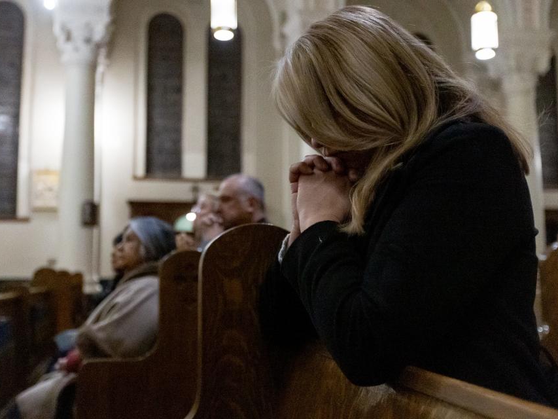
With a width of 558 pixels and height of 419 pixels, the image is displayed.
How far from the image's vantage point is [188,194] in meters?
9.89

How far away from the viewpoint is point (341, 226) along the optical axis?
1007 mm

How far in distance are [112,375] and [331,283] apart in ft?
6.32

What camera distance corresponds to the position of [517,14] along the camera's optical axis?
29.0 ft

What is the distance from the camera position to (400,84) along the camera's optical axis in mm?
1034

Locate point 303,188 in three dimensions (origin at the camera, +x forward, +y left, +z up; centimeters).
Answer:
(110, -5, 4)

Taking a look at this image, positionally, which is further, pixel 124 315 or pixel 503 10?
pixel 503 10

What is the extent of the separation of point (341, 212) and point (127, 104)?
945 cm

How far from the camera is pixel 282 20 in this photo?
31.7 feet

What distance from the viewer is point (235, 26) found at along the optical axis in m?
4.61

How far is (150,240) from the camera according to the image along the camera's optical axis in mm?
3419

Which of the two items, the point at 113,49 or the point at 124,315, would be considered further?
the point at 113,49

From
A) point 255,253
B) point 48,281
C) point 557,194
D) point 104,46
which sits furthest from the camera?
point 557,194

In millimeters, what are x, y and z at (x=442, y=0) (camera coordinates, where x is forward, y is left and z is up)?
(11004, -3118, 3973)

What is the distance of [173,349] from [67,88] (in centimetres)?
661

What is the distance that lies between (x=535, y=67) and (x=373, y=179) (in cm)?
900

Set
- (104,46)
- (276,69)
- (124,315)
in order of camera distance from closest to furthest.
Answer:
(276,69) < (124,315) < (104,46)

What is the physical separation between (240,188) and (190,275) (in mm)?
698

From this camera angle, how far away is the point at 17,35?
9.88m

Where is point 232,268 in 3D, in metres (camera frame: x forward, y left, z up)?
(1.50, 0.12, -0.15)

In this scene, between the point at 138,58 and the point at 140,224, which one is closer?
the point at 140,224

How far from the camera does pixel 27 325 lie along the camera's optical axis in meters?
4.44

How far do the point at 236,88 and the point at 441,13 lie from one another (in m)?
4.22
